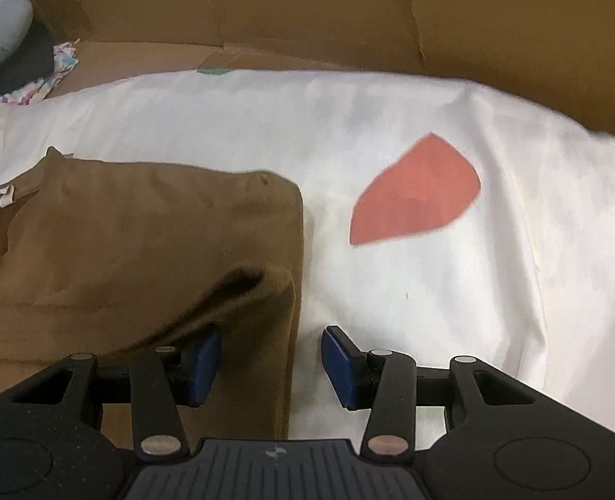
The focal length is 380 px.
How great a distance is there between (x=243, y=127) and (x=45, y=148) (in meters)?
0.22

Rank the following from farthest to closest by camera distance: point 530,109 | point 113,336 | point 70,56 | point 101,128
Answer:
point 70,56, point 101,128, point 530,109, point 113,336

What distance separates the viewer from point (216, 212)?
0.640 ft

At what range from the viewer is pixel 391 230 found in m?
0.18

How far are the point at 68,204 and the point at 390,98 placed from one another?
0.739ft

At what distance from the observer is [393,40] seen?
0.794 ft

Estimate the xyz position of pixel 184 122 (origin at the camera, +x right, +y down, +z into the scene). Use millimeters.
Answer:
(-90, -94, 267)

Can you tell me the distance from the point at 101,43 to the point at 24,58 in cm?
12.4

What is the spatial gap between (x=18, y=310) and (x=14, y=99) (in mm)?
377

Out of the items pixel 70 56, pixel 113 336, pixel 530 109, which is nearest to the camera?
pixel 113 336

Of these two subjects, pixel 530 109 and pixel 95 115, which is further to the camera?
pixel 95 115

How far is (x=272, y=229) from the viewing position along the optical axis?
0.593ft

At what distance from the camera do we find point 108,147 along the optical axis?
276 mm

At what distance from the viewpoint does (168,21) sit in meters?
0.36

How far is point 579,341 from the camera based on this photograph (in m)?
0.13

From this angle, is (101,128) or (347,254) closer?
(347,254)

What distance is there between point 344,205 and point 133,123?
199 mm

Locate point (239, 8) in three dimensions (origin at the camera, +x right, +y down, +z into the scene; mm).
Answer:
(-56, -214, 294)

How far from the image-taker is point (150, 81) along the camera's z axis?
313mm

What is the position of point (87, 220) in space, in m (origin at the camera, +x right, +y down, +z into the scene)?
(-0.139, -0.019, 0.220)

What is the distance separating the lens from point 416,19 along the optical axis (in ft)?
0.70

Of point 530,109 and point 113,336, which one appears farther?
point 530,109

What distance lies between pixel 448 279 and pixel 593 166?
10.7 cm
